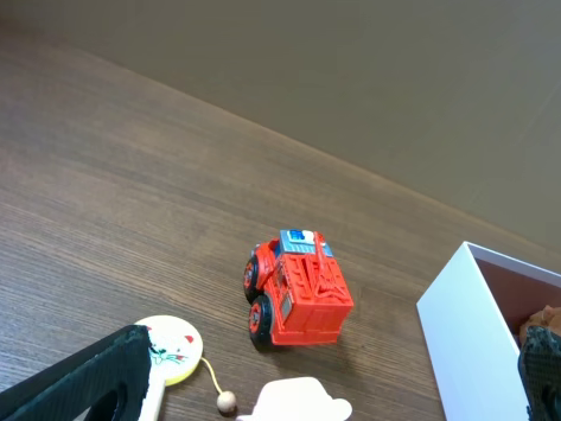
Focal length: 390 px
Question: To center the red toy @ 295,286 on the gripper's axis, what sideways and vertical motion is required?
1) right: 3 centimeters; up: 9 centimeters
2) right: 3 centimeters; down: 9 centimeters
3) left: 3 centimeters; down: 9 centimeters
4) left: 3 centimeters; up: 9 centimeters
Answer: 3)

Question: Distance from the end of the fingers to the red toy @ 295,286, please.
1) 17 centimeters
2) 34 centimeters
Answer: 1)

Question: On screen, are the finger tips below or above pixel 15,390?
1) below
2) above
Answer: 2)

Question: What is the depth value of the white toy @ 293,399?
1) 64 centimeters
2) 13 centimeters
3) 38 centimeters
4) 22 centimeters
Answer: 4)

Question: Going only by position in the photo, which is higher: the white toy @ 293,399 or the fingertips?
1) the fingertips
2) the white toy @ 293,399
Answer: 1)

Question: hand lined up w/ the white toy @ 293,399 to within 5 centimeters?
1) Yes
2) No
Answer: 2)

